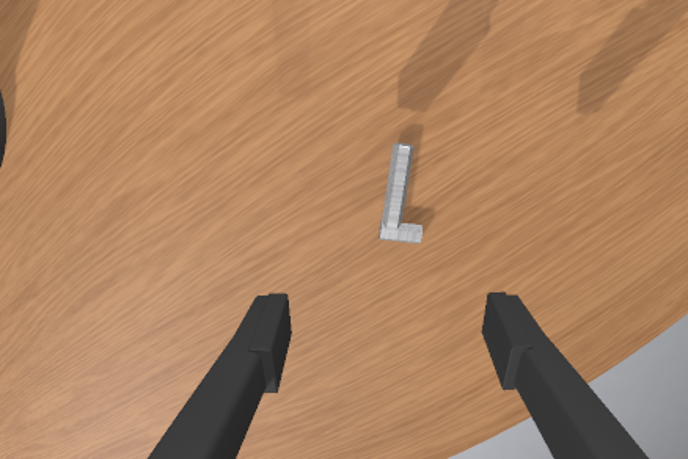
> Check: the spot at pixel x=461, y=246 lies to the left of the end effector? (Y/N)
N.
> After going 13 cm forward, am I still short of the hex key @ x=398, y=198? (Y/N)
N.
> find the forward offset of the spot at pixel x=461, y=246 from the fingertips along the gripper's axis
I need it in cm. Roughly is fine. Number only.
6
